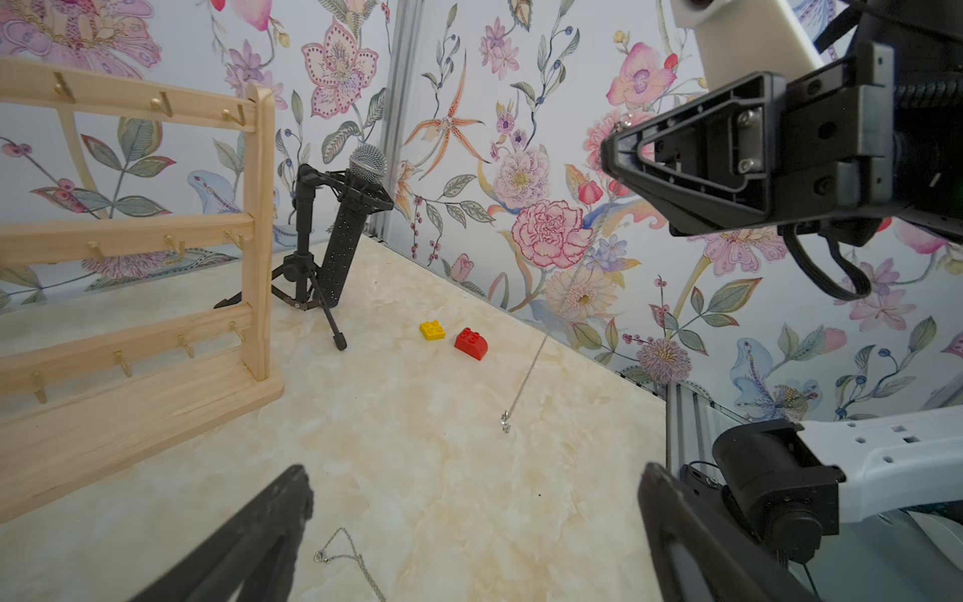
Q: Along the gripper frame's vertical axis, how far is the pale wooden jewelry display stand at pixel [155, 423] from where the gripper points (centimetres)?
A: The gripper should go 14.6 centimetres down.
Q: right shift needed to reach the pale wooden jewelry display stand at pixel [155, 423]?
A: no
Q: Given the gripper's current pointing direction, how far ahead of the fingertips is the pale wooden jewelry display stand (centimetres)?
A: Close to 15.9 centimetres.
